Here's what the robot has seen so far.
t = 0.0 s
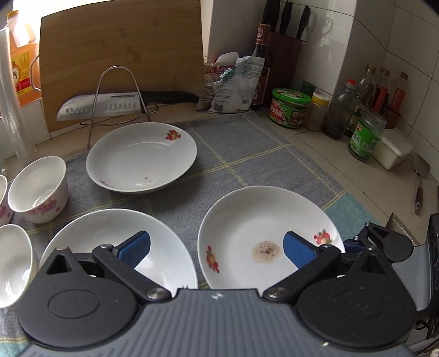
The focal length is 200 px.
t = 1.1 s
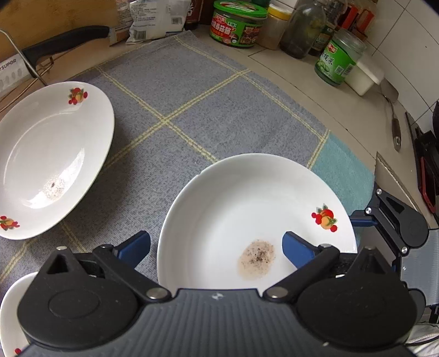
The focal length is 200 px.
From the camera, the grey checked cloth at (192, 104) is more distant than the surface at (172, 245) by 3.7 in.
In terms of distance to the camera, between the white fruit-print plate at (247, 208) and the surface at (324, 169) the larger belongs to the surface at (324, 169).
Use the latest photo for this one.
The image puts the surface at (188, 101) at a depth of 9.1 in.
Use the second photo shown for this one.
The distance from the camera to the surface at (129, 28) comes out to 9.9 in.
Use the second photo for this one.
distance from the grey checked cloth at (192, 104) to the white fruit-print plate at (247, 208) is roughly 5.5 in
